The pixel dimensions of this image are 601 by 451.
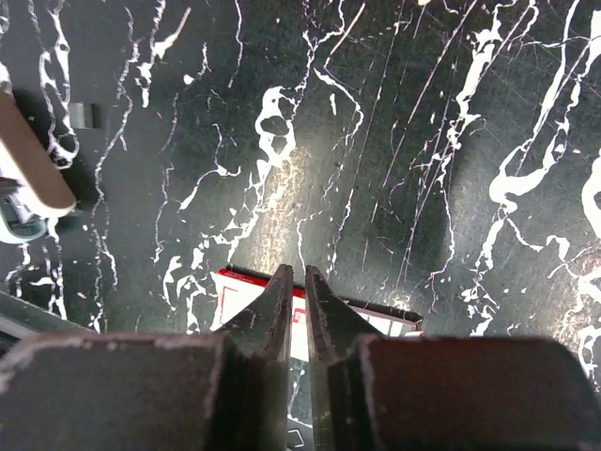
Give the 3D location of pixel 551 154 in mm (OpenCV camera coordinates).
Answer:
(118, -36, 173)

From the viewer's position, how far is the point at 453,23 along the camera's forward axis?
0.175m

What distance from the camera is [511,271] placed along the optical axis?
0.188 metres

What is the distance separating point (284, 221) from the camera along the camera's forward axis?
21.9 centimetres

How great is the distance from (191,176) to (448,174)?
0.152 metres

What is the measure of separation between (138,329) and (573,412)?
0.930 feet

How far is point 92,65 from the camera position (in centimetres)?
23.7

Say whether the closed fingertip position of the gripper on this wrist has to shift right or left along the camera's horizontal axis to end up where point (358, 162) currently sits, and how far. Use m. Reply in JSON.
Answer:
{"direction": "right", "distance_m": 0.031}

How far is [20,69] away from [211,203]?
0.565ft

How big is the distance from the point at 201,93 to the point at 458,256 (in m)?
0.174

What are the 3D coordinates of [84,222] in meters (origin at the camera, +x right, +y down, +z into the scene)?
(-0.159, -0.005, 0.264)

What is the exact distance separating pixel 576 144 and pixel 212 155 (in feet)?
0.627

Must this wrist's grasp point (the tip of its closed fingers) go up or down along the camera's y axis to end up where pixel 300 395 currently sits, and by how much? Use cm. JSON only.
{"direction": "down", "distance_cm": 8.8}

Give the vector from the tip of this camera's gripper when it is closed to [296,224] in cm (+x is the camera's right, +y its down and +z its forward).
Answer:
(-0.3, -2.3, 6.8)

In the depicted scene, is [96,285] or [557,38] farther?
[96,285]

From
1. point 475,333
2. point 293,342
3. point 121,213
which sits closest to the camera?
point 475,333

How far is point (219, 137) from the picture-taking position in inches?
8.71

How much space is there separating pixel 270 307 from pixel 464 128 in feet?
0.459

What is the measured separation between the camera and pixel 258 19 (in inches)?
7.93

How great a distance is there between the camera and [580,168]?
0.171 m

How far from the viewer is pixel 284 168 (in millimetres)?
213

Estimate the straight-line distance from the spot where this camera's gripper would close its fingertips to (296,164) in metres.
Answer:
0.083

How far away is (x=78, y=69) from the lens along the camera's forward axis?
0.241 metres

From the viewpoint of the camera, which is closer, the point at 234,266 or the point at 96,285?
the point at 234,266

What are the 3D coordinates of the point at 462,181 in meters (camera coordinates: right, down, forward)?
(0.081, -0.024, 0.187)

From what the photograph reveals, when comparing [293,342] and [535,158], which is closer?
[535,158]

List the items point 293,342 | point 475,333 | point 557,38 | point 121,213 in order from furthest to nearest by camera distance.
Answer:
point 121,213
point 293,342
point 475,333
point 557,38
